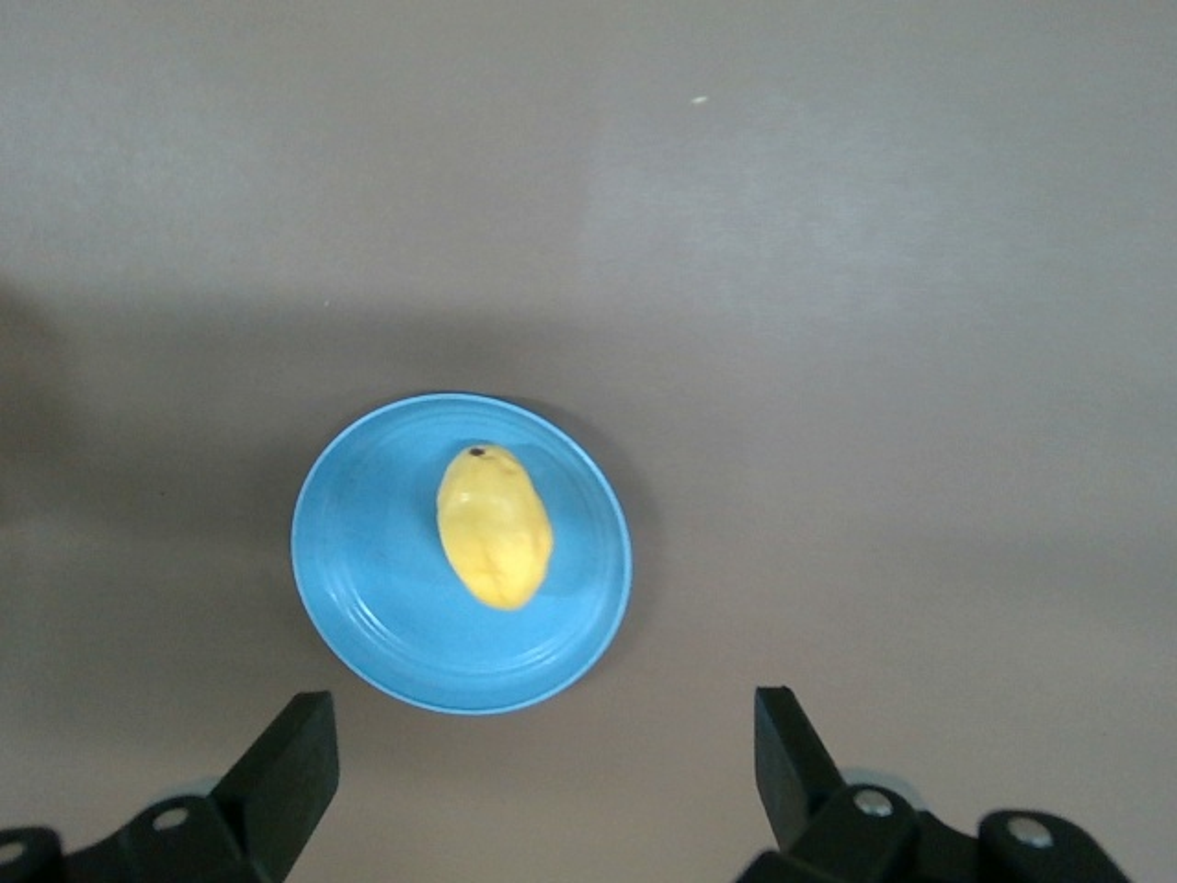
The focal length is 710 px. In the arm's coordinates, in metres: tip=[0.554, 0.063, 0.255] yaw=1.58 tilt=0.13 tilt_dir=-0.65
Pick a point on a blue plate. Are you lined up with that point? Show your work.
Blue plate: pixel (387, 598)
Spot straight below the gripper: (603, 453)
Gap right in the picture: about -0.133 m
Gap up in the picture: about -0.091 m
Picture right, in the arm's axes = (cos(yaw), sin(yaw)) = (cos(1.58), sin(1.58)) = (-0.009, 1.000)
Picture up, in the arm's axes = (-sin(yaw), cos(yaw)) = (-1.000, -0.009)
Move = gap right * picture right + gap up * picture up = -0.133 * (-0.009, 1.000) + (-0.091) * (-1.000, -0.009) = (0.092, -0.132) m
New position = tip + move = (0.554, 0.063) + (0.092, -0.132) = (0.646, -0.069) m
Distance to move = sqrt(0.092^2 + (-0.132)^2) = 0.161 m
Lined up (within 0.02 m)? 0.161 >= 0.02, so no
